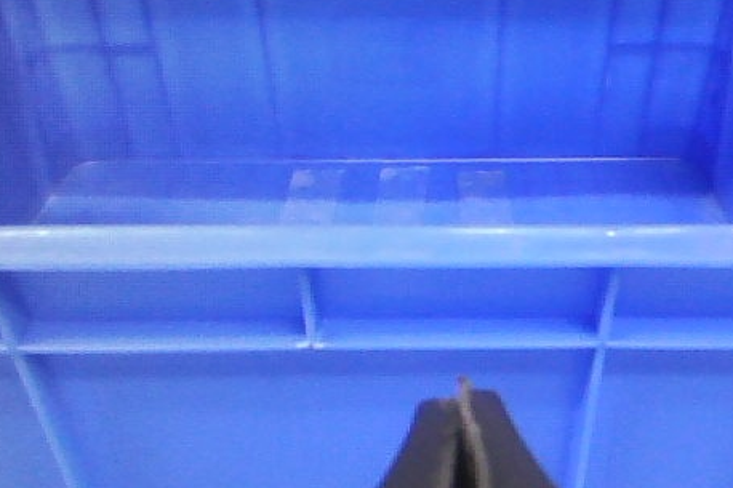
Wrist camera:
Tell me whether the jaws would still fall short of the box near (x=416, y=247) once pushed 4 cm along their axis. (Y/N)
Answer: Y
